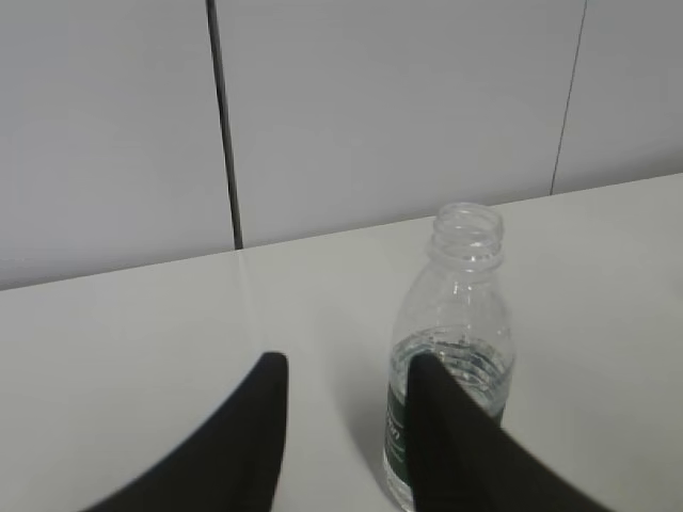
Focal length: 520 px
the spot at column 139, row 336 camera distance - 0.423 metres
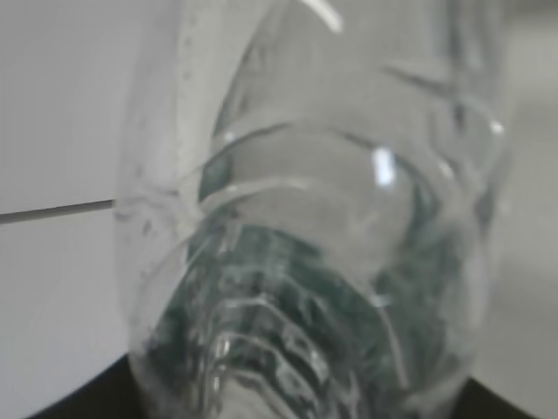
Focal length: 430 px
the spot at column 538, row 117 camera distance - 0.194 metres
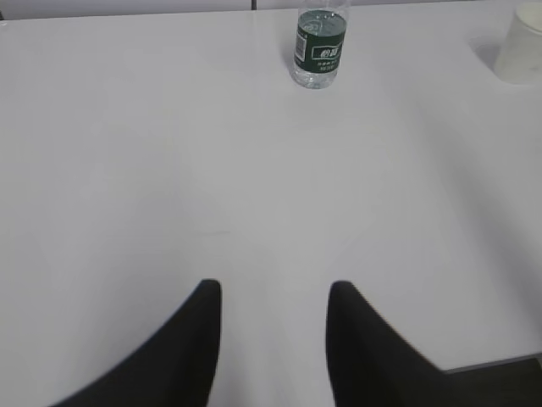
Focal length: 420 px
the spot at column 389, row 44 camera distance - 0.636 metres
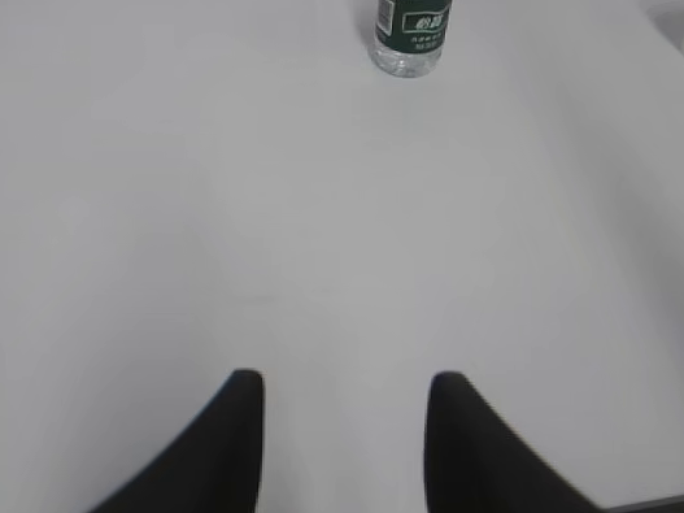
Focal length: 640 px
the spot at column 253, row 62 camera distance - 0.556 metres
